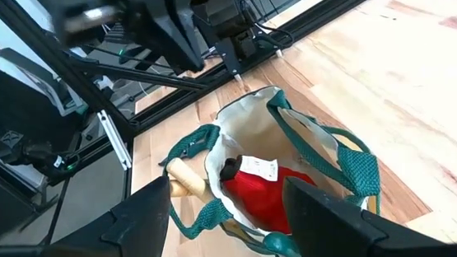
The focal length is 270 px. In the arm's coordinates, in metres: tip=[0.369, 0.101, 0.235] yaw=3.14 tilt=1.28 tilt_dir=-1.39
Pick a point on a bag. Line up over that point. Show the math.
Bag: pixel (258, 128)
Spot straight below the gripper: below the image
Gap right in the image ~ -0.017 m
Gap up in the image ~ 0.190 m
Image right, in the arm's axes = (cos(yaw), sin(yaw)) = (cos(3.14), sin(3.14)) = (-1.000, 0.002)
Image up, in the arm's axes = (-sin(yaw), cos(yaw)) = (-0.002, -1.000)
Move = gap right * image right + gap up * image up = -0.017 * (-1.000, 0.002) + 0.190 * (-0.002, -1.000) = (0.017, -0.190) m
Target = tip + move = (0.369, 0.101) + (0.017, -0.190) = (0.386, -0.089) m
Distance to move = sqrt(0.017**2 + (-0.190)**2) = 0.191 m
Lined up already (within 0.02 m)? 0.191 >= 0.02, so no
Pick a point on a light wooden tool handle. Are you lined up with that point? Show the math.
Light wooden tool handle: pixel (178, 168)
Spot straight below the gripper: below the image
Gap right in the image ~ -0.079 m
Gap up in the image ~ 0.097 m
Image right, in the arm's axes = (cos(yaw), sin(yaw)) = (cos(3.14), sin(3.14)) = (-1.000, 0.002)
Image up, in the arm's axes = (-sin(yaw), cos(yaw)) = (-0.002, -1.000)
Move = gap right * image right + gap up * image up = -0.079 * (-1.000, 0.002) + 0.097 * (-0.002, -1.000) = (0.079, -0.097) m
Target = tip + move = (0.369, 0.101) + (0.079, -0.097) = (0.448, 0.004) m
Distance to move = sqrt(0.079**2 + (-0.097)**2) = 0.125 m
Lined up (within 0.02 m)? 0.125 >= 0.02, so no
